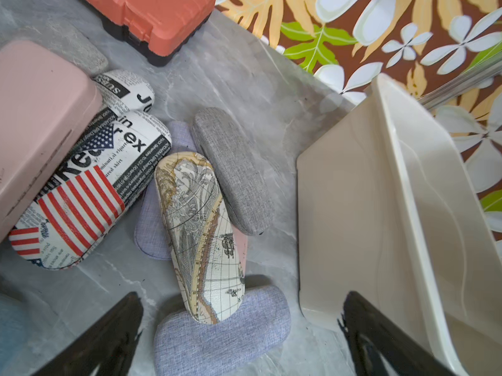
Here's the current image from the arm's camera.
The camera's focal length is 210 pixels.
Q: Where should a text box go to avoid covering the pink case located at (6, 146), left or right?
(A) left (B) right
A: B
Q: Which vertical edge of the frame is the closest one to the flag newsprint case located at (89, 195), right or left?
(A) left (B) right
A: A
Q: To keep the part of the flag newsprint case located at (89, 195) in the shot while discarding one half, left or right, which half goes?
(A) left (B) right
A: B
